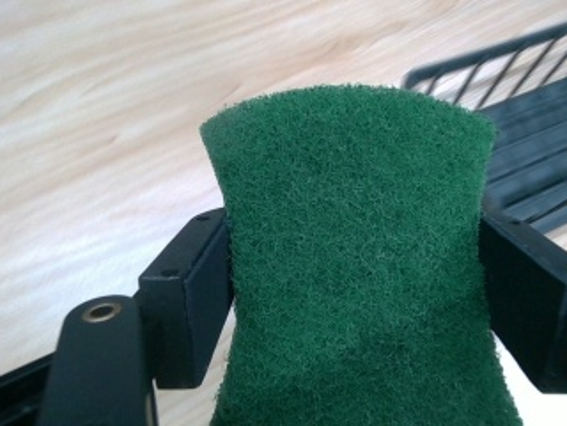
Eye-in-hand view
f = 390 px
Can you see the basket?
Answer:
yes
